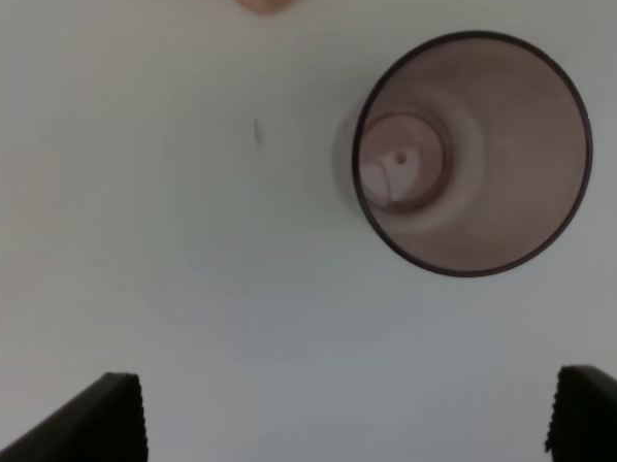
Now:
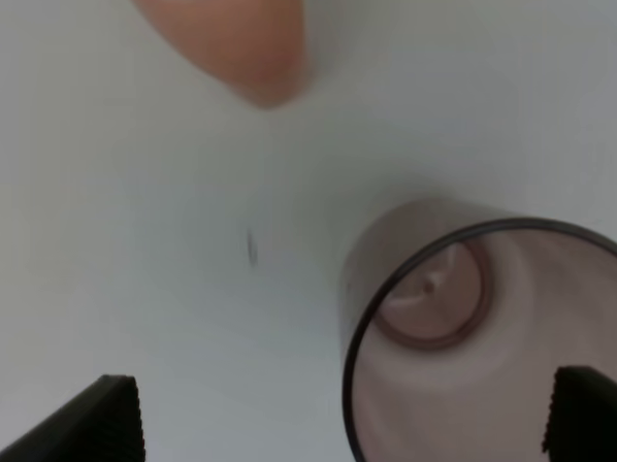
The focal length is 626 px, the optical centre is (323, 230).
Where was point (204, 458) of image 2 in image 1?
[232, 317]
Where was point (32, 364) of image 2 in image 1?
[85, 242]
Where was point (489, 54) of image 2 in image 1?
out of view
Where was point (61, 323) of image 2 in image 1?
[109, 206]
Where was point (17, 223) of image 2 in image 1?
[69, 122]
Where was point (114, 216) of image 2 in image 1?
[151, 114]
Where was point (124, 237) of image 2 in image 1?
[160, 132]
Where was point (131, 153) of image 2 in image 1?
[164, 61]
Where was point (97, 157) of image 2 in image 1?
[136, 65]
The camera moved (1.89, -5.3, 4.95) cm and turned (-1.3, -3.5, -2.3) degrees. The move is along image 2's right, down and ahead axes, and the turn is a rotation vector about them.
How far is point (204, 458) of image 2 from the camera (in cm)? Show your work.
Match in image 1: (232, 317)
Lens distortion: small
With the camera's turn undone = (232, 317) rotated by (1.3, 3.5, 2.3) degrees = (268, 299)
Parallax in y = 299 - 458 = -159 px
Pixels from centre = 299 - 230 = 69 px
Depth = (focal length · move down - pixels from centre · move ahead) / parallax = (626 · (-5.3) - 69 · 4.95) / (-159) = (-3317.8 - 341.55) / (-159) = -3659.35 / (-159) = 23.0 cm
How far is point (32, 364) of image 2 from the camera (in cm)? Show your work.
Match in image 1: (85, 242)
Lens distortion: small
With the camera's turn undone = (85, 242) rotated by (1.3, 3.5, 2.3) degrees = (128, 219)
Parallax in y = 219 - 364 = -145 px
Pixels from centre = 219 - 230 = -11 px
Depth = (focal length · move down - pixels from centre · move ahead) / parallax = (626 · (-5.3) - (-11) · 4.95) / (-145) = (-3317.8 - (-54.45)) / (-145) = -3263.35 / (-145) = 22.5 cm
